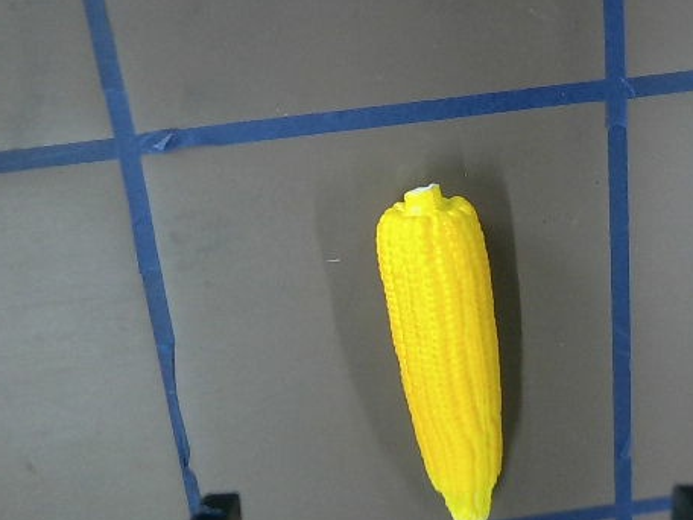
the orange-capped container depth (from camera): no orange-capped container visible
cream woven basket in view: NO
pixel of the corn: x=443, y=356
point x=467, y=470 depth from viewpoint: 348 millimeters
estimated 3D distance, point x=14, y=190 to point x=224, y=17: 130 millimeters
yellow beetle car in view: NO
